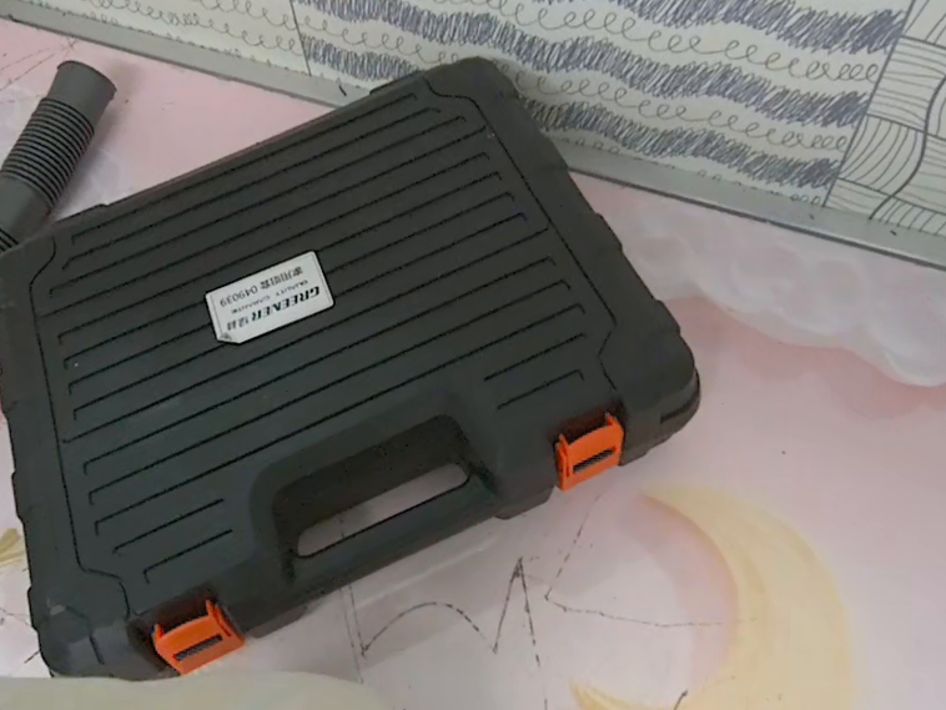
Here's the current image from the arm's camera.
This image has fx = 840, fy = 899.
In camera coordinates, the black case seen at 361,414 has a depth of 18 inches.
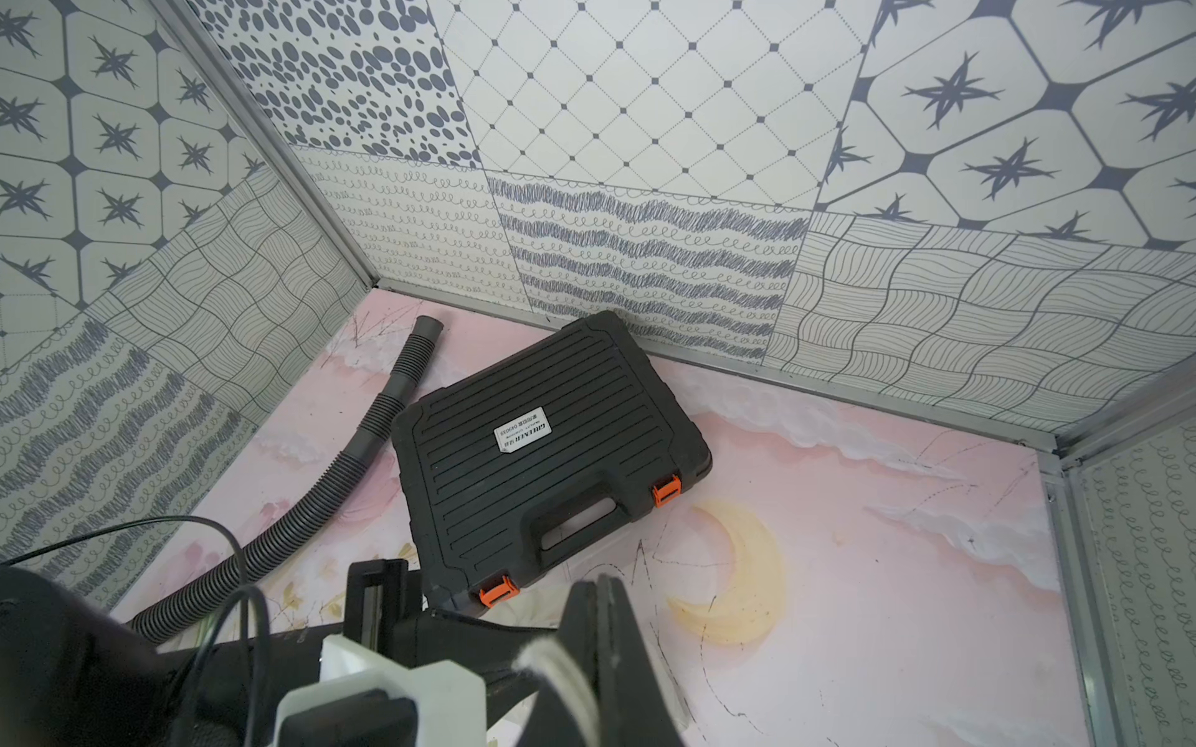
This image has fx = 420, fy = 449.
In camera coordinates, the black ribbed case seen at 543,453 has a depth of 21 inches.
